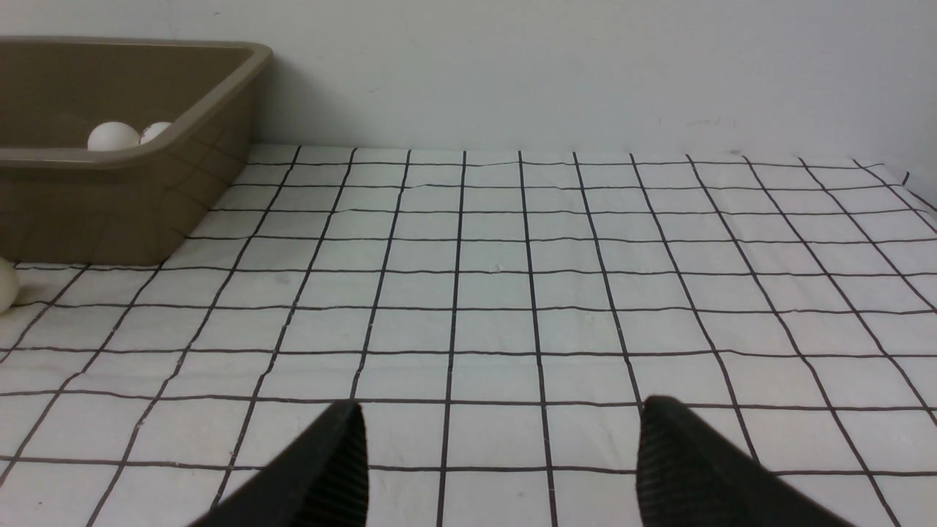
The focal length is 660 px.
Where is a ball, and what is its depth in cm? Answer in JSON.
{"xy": [5, 285], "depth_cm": 38.5}
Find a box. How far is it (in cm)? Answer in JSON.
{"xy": [110, 198], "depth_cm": 39.2}
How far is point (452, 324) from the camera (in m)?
0.391
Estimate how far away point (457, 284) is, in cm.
42.4
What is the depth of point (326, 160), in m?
0.574
